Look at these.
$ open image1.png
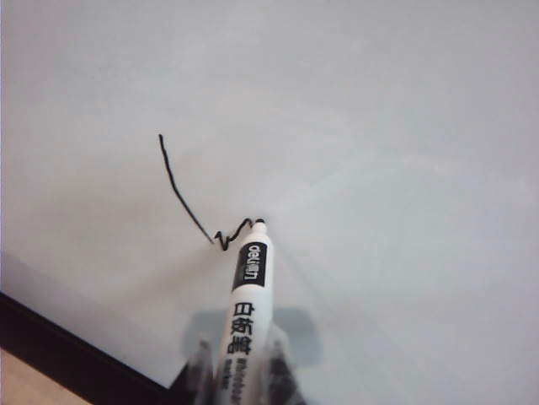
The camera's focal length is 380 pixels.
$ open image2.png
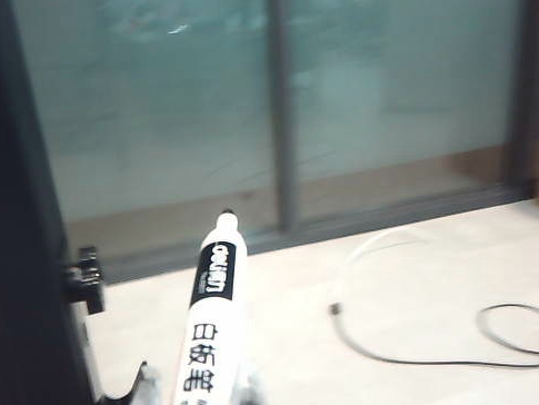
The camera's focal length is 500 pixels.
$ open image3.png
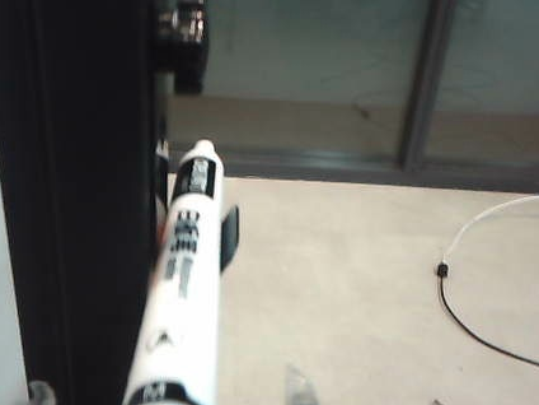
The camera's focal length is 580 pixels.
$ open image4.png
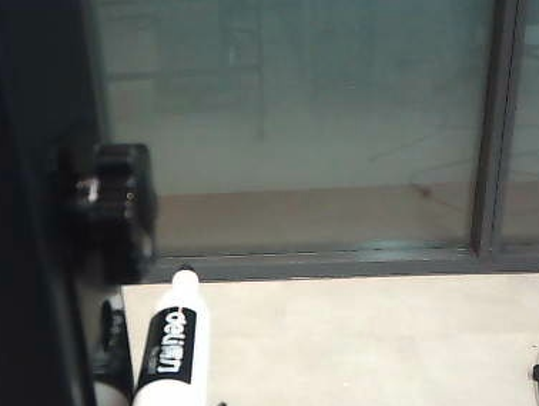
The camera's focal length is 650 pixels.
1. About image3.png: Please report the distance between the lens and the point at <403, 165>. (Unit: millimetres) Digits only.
1919
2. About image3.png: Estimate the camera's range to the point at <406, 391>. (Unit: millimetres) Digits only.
1222
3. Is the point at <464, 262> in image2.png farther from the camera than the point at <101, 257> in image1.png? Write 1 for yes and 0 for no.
1
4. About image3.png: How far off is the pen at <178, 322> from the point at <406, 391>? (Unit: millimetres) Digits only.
1209
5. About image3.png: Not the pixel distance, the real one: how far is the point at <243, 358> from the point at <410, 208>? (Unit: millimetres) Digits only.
877
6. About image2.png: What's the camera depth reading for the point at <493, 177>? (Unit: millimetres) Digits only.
2288
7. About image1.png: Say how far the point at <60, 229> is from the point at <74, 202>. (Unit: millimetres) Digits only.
21
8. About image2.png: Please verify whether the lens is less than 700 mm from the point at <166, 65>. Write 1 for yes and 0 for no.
0
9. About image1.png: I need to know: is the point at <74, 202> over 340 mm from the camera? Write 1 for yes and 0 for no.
0
